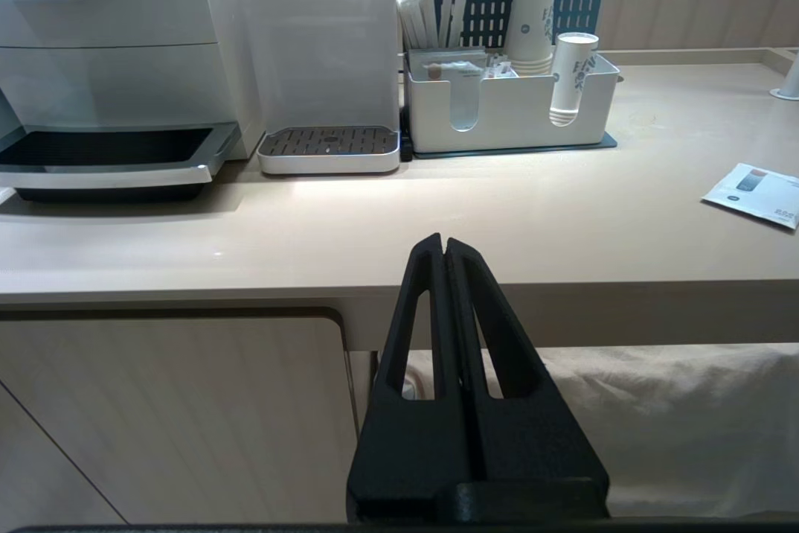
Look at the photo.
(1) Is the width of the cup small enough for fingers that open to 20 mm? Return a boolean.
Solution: False
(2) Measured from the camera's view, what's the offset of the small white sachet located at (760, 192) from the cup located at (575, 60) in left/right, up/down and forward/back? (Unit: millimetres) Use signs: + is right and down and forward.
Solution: [+209, +180, -47]
